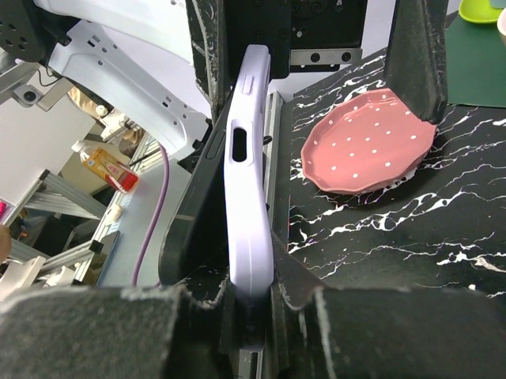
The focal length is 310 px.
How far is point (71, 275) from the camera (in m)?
0.746
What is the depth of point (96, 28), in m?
0.366
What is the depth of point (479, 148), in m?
0.352
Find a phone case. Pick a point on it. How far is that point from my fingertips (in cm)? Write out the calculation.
Where the fingertips would meet: at (252, 233), depth: about 14.9 cm
Phone case: at (247, 197), depth: about 9.3 cm
Forward = object depth - fingertip depth = 9.3 - 14.9 = -5.6 cm
Right of the fingertips: about -0.1 cm
Down from the fingertips: about -1.8 cm
Straight-line distance = sqrt(forward^2 + right^2 + down^2) = sqrt((-5.6)^2 + (-0.1)^2 + (-1.8)^2) = 5.9 cm
